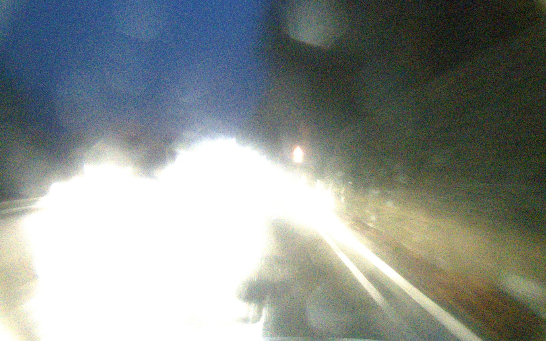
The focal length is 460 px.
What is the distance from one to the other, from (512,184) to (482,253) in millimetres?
966

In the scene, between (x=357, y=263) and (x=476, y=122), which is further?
(x=357, y=263)

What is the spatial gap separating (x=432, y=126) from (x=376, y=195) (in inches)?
140

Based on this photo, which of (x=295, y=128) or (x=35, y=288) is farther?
(x=295, y=128)

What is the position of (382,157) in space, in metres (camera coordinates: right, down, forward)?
(2.51, -0.25, 11.00)

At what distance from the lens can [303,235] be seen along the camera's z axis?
10843mm

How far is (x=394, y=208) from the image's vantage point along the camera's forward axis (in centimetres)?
953

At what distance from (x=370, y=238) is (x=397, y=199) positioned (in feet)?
3.10

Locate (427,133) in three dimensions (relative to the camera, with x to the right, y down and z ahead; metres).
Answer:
(2.64, -0.56, 8.06)

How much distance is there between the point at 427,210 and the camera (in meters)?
7.66

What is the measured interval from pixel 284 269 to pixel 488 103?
3634mm

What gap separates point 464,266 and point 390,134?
4945mm

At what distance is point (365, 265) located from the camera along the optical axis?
7.07 meters

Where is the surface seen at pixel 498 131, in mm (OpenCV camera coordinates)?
(2682, -417, 5568)

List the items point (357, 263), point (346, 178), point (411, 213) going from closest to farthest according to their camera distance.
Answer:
point (357, 263), point (411, 213), point (346, 178)

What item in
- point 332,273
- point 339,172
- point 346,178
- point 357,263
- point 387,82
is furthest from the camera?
point 387,82

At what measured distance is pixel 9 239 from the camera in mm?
9828

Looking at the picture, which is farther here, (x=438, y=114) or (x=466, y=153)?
(x=438, y=114)

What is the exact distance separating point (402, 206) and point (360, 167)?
4524 mm

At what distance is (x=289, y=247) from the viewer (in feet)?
29.1

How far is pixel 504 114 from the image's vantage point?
548cm

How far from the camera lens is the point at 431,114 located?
801 cm

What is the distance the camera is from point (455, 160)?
6.73 metres
